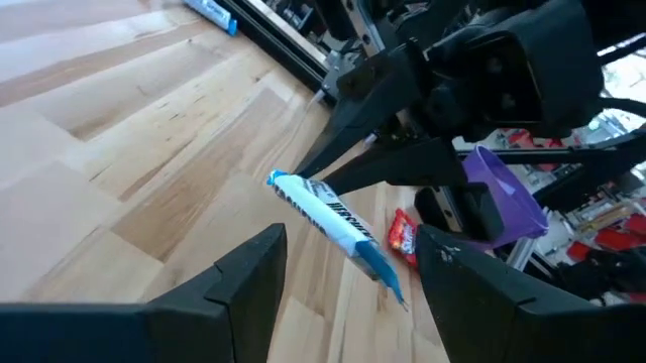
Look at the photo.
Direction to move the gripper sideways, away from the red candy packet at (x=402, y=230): left.
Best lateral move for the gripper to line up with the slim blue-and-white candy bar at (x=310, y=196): left.
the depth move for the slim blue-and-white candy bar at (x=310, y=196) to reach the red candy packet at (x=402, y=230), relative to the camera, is farther
